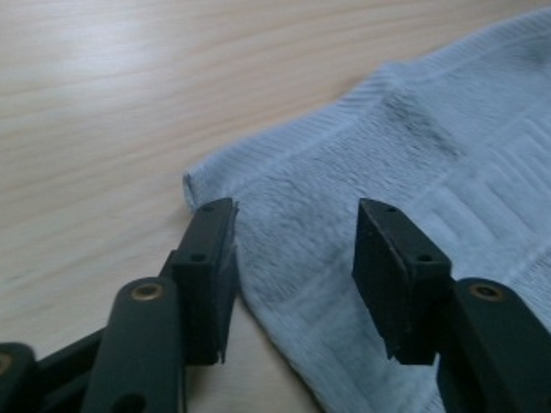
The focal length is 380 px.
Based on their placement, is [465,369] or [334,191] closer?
[465,369]

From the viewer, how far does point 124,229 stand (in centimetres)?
11.2

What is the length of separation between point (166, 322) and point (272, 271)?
0.04 meters

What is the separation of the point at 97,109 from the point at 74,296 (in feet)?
0.23

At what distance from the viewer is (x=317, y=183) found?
0.409ft

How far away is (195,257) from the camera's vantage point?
73 mm

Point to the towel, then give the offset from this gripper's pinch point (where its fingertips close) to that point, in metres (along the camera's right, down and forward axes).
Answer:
(453, 147), offset (0.073, -0.034, 0.053)

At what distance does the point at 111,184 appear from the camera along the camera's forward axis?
11.8 cm

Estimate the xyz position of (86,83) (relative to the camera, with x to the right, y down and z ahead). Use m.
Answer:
(-0.071, -0.046, 0.137)

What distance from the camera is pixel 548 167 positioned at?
0.605ft

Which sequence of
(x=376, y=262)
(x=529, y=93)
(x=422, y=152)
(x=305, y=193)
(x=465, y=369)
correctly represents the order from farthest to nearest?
1. (x=529, y=93)
2. (x=422, y=152)
3. (x=305, y=193)
4. (x=376, y=262)
5. (x=465, y=369)

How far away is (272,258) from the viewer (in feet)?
0.32

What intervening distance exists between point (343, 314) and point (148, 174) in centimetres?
7.6

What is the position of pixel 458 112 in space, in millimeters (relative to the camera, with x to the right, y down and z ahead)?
(89, -46, 185)

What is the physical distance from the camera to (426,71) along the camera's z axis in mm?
196

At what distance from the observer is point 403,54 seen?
0.21 metres

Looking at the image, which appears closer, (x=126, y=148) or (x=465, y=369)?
(x=465, y=369)

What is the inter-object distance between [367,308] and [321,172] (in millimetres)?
53
